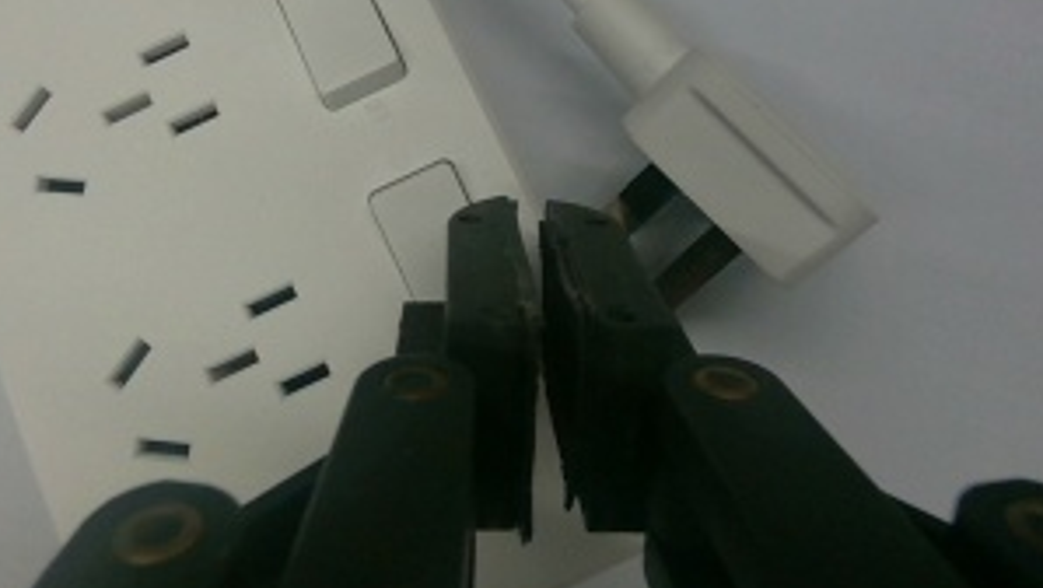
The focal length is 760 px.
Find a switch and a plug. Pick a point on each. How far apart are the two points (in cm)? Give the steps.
Switch: pixel (334, 19), depth ≈ 11.8 cm
Plug: pixel (733, 155), depth ≈ 10.3 cm
Difference in the image plane ≈ 6.1 cm
Depth difference = 11.8 − 10.3 = 1.5 cm
Total distance = √(difference in the image plane² + depth difference²) = √(6.1² + 1.5²) = 6.3 cm
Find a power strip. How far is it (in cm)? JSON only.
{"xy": [208, 162], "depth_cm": 11.7}
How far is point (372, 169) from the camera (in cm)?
11.5
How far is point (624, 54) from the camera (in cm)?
11.6
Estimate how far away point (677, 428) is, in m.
0.065
